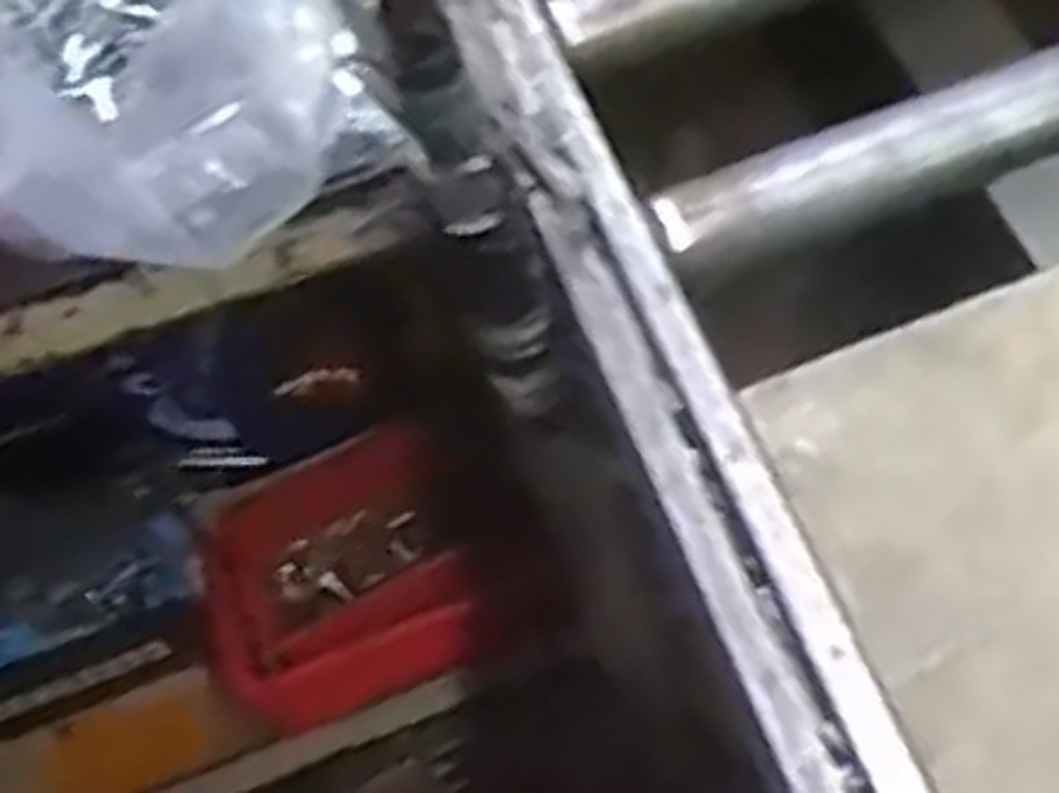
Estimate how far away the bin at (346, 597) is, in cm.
96.3
